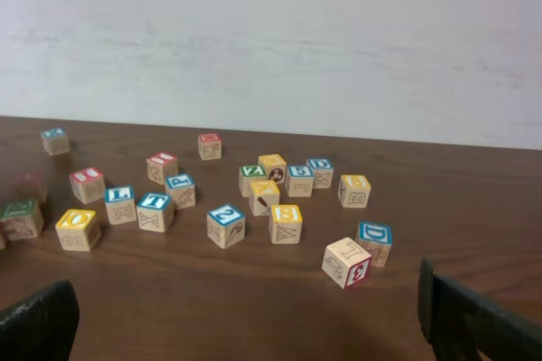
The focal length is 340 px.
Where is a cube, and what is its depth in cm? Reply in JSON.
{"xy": [77, 226], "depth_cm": 32.5}
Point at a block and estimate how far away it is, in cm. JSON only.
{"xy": [345, 266], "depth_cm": 29.4}
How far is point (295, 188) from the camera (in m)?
0.430
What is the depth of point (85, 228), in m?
0.326
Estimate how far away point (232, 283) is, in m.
0.310
